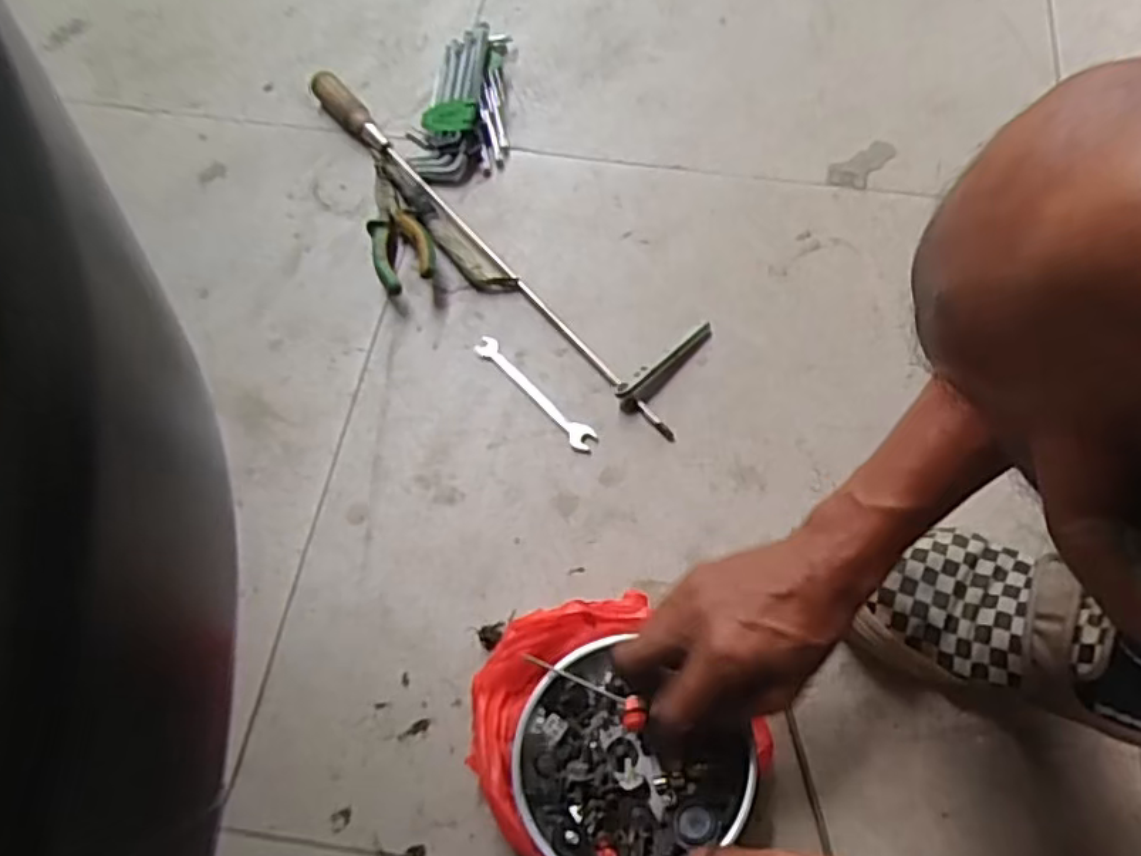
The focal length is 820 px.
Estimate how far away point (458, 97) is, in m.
0.763
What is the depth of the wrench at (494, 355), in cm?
66.4
